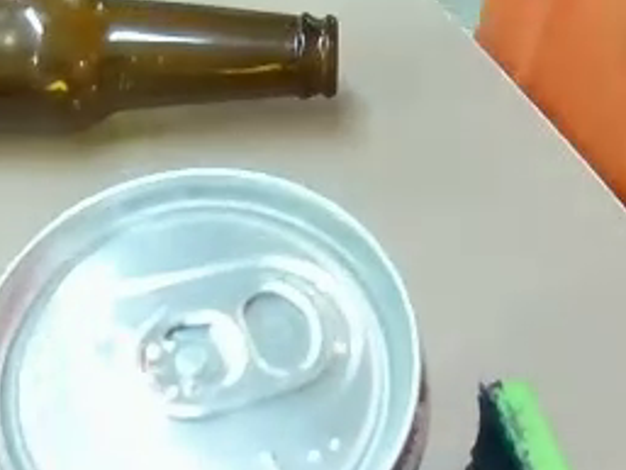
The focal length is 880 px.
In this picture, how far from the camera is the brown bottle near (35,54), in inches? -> 10 in
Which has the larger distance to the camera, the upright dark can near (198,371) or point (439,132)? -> point (439,132)
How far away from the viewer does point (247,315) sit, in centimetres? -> 11 cm
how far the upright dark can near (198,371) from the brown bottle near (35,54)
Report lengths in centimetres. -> 18 cm
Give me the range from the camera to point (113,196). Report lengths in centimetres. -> 12 cm
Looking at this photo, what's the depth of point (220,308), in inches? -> 4 in
